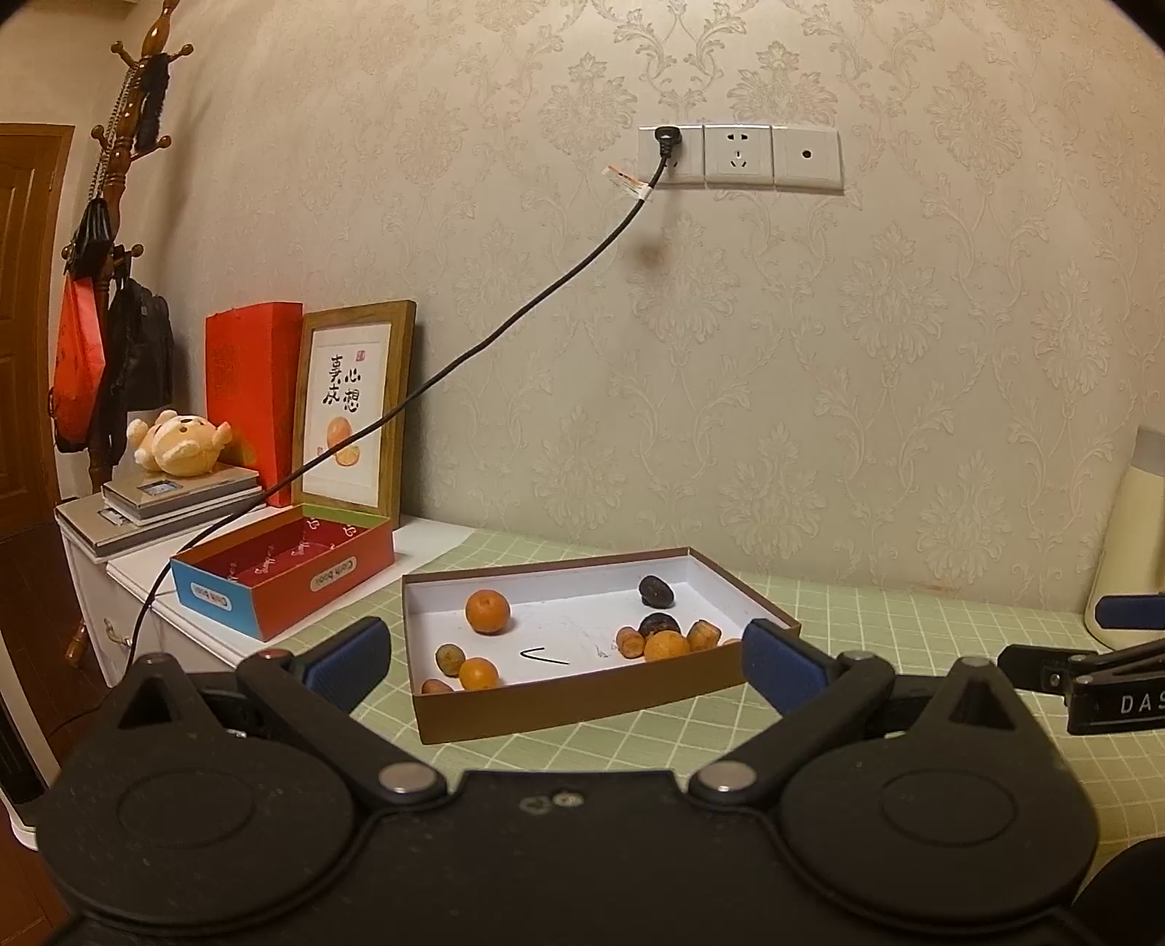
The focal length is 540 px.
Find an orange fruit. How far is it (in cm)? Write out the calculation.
Pixel: (487, 609)
Edge pixels: (464, 611), (510, 611)
Size in pixels = 510 - 464 = 46 px
Real size ~ 4.4 cm
Depth = focal length * real size / size in pixels = 540 * 4.4 / 46 = 51.7 cm
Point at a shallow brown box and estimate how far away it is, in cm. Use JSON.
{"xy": [555, 658], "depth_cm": 47.5}
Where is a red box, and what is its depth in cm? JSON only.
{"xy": [253, 346], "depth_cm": 83.0}
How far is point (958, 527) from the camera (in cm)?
56.8
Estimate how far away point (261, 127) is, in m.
0.867
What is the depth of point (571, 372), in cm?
72.8
